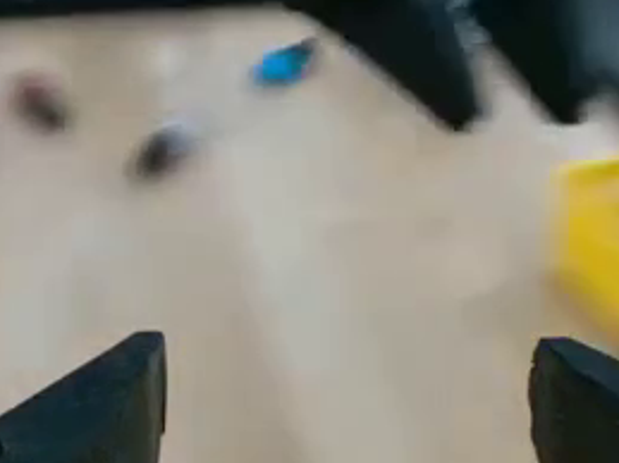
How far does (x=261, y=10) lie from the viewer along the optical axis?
68.8cm

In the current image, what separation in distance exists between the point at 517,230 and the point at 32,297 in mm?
272

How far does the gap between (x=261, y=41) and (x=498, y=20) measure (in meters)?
0.393

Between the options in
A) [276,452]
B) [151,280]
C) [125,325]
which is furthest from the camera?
[151,280]

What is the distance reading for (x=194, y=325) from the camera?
0.374 metres

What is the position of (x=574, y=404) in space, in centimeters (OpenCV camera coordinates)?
(3.1, 2.0, 9.3)

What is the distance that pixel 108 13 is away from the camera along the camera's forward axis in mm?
658

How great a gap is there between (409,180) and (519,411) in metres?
0.181

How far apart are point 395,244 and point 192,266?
0.374 feet

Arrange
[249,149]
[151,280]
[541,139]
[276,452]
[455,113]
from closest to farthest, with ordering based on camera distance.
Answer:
[455,113], [276,452], [151,280], [249,149], [541,139]

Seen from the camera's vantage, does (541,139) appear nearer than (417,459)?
No

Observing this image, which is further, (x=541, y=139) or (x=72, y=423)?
(x=541, y=139)

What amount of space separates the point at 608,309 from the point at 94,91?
36.8cm

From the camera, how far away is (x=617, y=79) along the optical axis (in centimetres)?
59.4

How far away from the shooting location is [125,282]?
0.395 m

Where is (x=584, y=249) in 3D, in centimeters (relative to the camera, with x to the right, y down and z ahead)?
(13.8, 0.9, 40.0)

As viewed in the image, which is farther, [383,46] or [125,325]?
[125,325]

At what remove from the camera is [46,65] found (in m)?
0.578

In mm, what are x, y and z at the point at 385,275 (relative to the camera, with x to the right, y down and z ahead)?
(40, 23, 416)

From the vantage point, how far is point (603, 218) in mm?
376

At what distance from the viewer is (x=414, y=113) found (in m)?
0.556

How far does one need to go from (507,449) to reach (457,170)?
0.706 feet

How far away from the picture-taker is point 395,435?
0.333 meters
